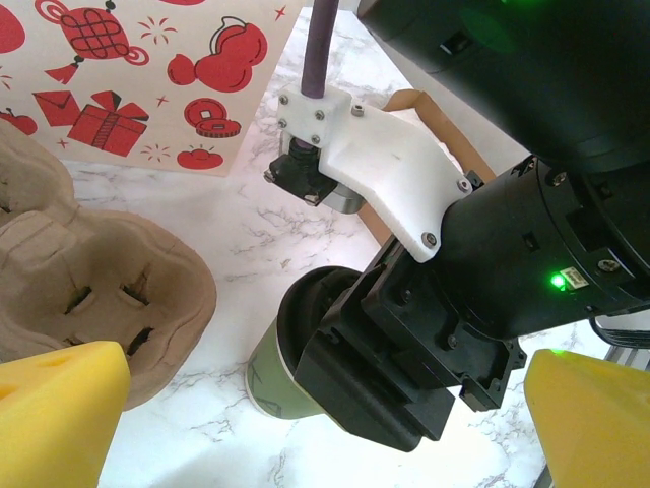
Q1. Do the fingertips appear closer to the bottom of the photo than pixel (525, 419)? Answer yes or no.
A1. No.

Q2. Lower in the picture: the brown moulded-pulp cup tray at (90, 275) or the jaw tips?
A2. In the picture, the jaw tips appear lower than the brown moulded-pulp cup tray at (90, 275).

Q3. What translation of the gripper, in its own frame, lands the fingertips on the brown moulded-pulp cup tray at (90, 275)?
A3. Measured from the fingertips in the end effector's frame, the brown moulded-pulp cup tray at (90, 275) lies 15.4 cm to the left, 7.2 cm down and 14.1 cm forward.

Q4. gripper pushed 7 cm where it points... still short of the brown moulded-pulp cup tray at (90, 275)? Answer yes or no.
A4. yes

